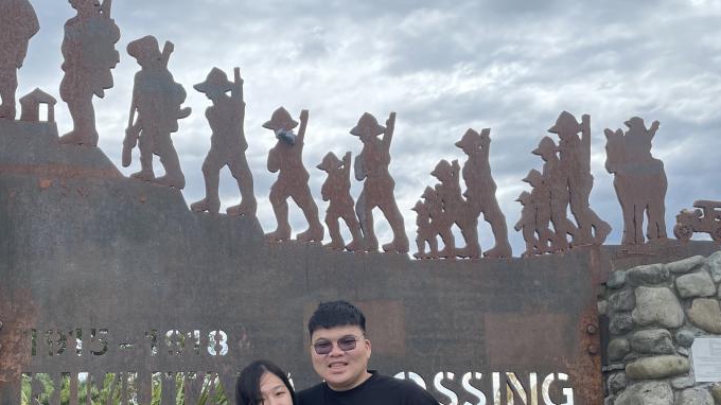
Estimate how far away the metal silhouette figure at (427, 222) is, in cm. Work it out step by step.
Opposite edges: (425, 188), (428, 258)
Real size: about 36.8 cm
Apparent size = sqrt((428 - 425)^2 + (258 - 188)^2) = 70 px
Focal length: about 760 px
Depth = focal length * real size / apparent size = 760 * 36.8 / 70 = 399.5 cm
